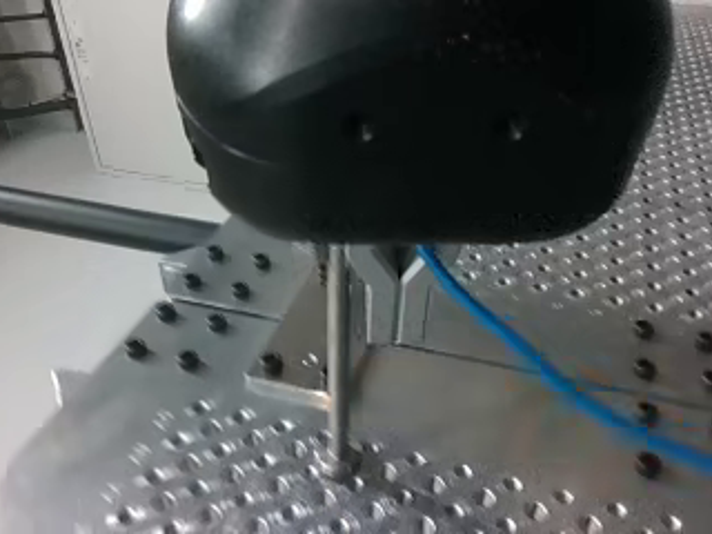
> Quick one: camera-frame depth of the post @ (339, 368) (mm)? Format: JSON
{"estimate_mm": 246}
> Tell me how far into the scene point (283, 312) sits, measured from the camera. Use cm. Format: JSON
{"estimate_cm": 36.2}
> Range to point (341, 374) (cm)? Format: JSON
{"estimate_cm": 24.9}
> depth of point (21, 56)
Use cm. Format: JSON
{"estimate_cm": 203.7}
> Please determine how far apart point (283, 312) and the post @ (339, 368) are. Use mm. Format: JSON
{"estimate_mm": 121}
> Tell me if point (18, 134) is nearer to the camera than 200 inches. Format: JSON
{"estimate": true}
